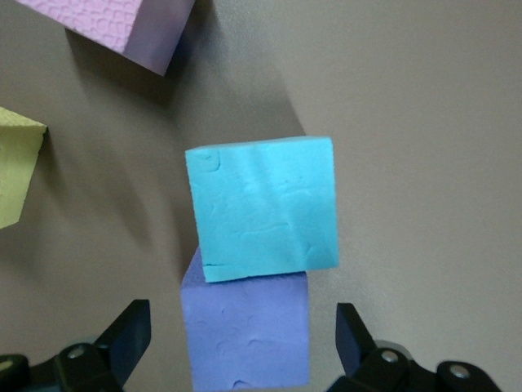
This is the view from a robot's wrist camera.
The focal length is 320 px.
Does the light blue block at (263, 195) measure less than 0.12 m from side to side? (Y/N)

Y

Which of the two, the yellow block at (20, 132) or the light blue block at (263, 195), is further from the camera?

the yellow block

